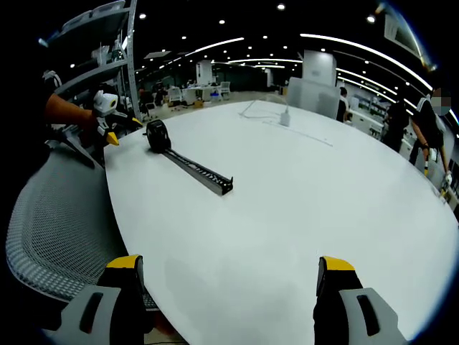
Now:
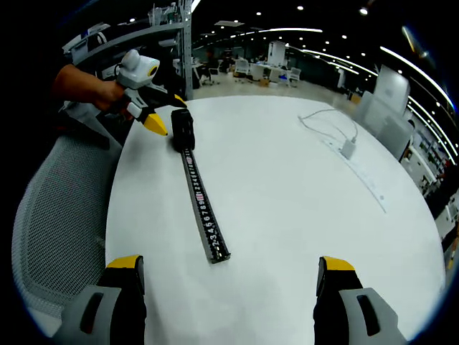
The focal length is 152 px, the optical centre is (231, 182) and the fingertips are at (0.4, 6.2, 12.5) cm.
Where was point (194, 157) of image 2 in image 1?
[175, 151]
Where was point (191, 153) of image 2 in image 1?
[171, 149]
